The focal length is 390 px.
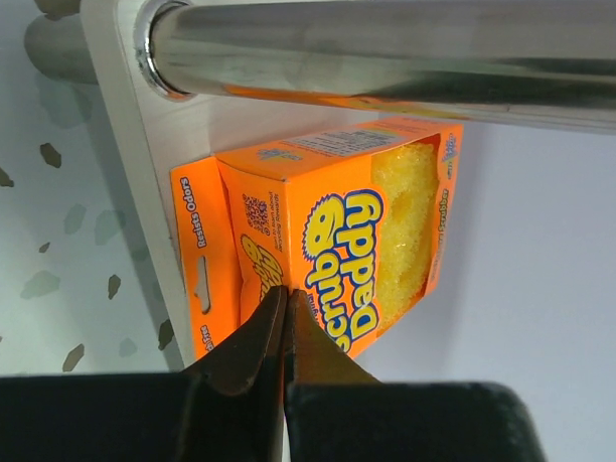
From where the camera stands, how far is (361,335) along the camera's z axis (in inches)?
7.11

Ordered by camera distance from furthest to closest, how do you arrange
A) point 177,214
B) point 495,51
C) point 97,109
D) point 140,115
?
point 97,109 > point 177,214 > point 140,115 > point 495,51

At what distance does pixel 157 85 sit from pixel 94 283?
115 mm

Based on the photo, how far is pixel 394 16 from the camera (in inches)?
3.07

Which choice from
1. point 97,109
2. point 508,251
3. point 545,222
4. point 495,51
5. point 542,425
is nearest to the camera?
point 495,51

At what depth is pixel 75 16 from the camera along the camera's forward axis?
13.1cm

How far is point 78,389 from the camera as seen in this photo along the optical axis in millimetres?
33

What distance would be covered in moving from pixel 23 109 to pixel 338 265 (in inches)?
5.20

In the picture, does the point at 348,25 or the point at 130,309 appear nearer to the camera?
the point at 348,25

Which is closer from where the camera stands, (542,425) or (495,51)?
(495,51)

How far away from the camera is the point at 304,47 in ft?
0.29

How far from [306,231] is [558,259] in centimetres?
30.1

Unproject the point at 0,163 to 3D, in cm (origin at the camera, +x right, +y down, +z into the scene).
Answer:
(-11.3, -2.5, 14.3)

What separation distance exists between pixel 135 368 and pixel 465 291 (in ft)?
1.10

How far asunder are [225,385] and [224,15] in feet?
0.29

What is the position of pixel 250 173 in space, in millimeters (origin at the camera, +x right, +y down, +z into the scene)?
(-19, -19, 132)

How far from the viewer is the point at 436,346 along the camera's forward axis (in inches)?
19.19

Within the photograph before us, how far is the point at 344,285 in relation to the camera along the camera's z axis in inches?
6.32

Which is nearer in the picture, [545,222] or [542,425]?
[545,222]

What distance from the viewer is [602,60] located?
6.2 cm

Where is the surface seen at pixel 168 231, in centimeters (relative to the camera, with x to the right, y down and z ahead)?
(-4.8, 0.0, 13.5)

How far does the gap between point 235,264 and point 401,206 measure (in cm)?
7.7

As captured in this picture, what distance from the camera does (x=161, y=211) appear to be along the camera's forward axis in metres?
0.13
